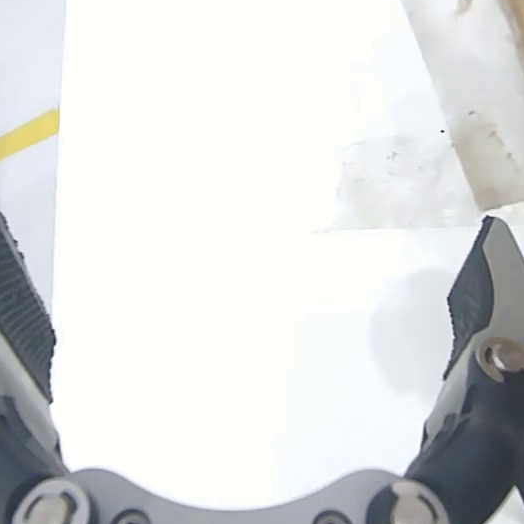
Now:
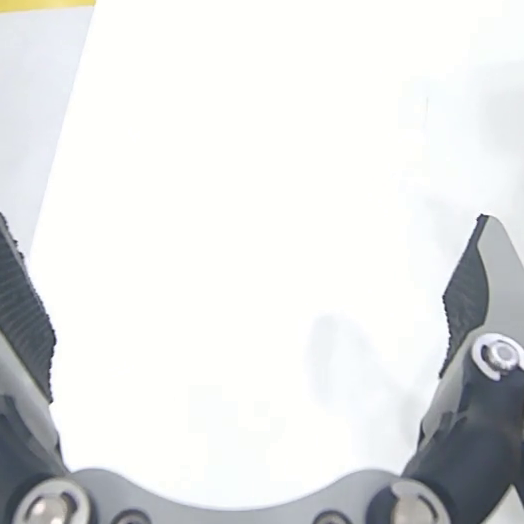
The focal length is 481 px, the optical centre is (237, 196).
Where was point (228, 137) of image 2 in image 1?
[174, 195]
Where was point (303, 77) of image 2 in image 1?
[225, 114]
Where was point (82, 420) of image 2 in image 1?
hidden
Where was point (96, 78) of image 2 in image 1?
[68, 173]
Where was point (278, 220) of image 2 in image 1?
[231, 267]
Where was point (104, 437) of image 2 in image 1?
hidden
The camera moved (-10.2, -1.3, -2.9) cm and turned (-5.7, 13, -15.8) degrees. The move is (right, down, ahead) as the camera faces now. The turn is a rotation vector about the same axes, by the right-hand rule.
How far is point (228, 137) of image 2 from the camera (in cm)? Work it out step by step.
Match in image 1: (174, 195)
Lens distortion: small
With the camera's turn undone = (174, 195) rotated by (5.7, -13, 15.8) degrees = (68, 112)
Parallax in x = 68 − 228 = -160 px
Pixels from centre = 68 − 237 = -169 px
Depth = (focal length × move right − pixels from centre × move ahead) ÷ parallax = (481 × (-10.2) − (-169) × (-2.9)) ÷ (-160) = (-4906.2 − 490.1) ÷ (-160) = -5396.3 ÷ (-160) = 33.7 cm
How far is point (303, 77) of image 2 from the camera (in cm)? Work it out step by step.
Match in image 1: (225, 114)
Lens distortion: small
With the camera's turn undone = (225, 114) rotated by (5.7, -13, 15.8) degrees = (144, 46)
Parallax in x = 144 − 303 = -159 px
Pixels from centre = 144 − 237 = -93 px
Depth = (focal length × move right − pixels from centre × move ahead) ÷ parallax = (481 × (-10.2) − (-93) × (-2.9)) ÷ (-159) = (-4906.2 − 269.7) ÷ (-159) = -5175.9 ÷ (-159) = 32.6 cm
